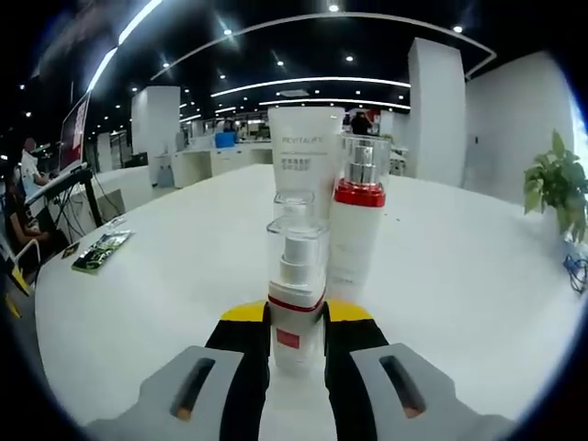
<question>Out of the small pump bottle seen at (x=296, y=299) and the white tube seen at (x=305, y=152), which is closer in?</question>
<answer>The small pump bottle is in front.</answer>
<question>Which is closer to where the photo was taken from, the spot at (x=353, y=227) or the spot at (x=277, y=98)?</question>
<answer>The nearer one is the spot at (x=353, y=227).</answer>
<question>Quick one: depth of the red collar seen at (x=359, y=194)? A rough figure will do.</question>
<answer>Its depth is about 124 mm.</answer>
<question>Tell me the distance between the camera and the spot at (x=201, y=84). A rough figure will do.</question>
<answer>That's 3928 mm.</answer>
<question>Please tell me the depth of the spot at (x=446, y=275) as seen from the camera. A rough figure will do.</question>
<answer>Approximately 206 mm.</answer>
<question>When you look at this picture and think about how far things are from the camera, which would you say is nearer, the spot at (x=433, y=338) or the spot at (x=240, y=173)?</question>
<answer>the spot at (x=433, y=338)</answer>
